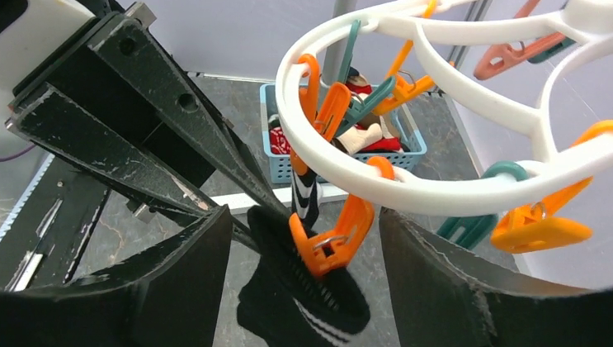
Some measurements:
What depth would a depth sensor at the camera report for the point at (263,13)? Reply in plain English.
The depth of the point at (263,13) is 829 mm.
Determine whether the point at (437,171) or the point at (200,339) is closer to the camera. Reply in plain English.
The nearer to the camera, of the point at (437,171) and the point at (200,339), is the point at (200,339).
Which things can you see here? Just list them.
hanging rack, clips, socks, basket, gripper
Distance from camera to the orange clothespin @ (333,241): does it exceed 380 mm?
No.
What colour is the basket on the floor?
The basket is blue.
What depth would a depth sensor at the camera report for the dark sock @ (308,303)? Reply in plain English.
In this image, the depth of the dark sock @ (308,303) is roughly 165 mm.
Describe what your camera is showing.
A gripper is next to a dark sock hanging from a clip on a round drying rack, with a basket of clothing on the floor below.
